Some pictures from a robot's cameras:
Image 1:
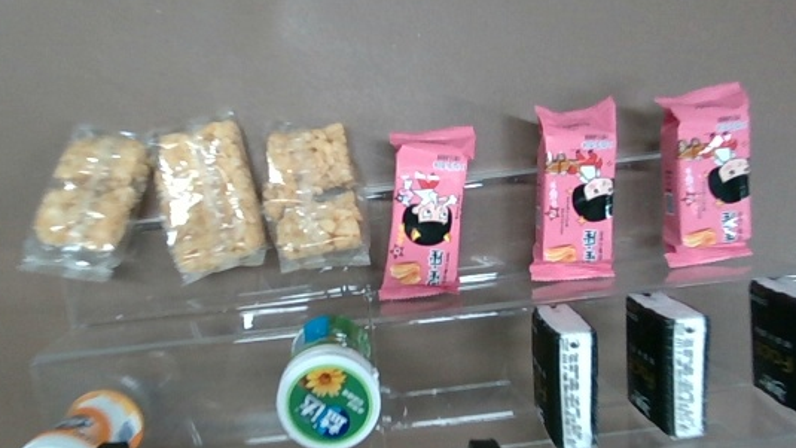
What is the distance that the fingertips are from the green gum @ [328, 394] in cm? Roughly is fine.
15 cm

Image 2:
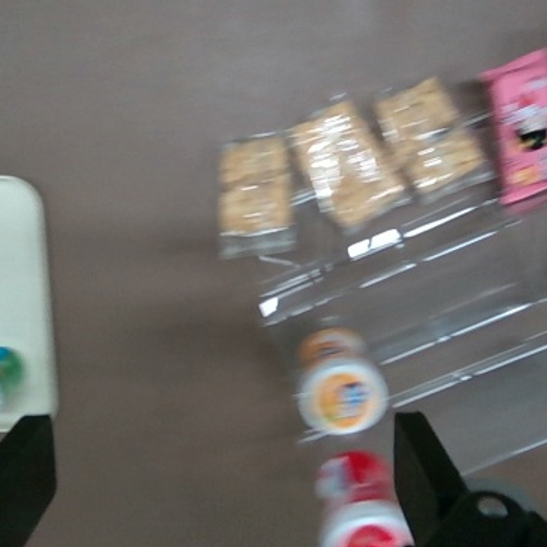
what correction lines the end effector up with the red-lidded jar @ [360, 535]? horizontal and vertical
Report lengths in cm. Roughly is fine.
Right by 7 cm, down by 17 cm

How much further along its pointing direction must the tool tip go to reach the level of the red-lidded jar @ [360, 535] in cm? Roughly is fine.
19 cm

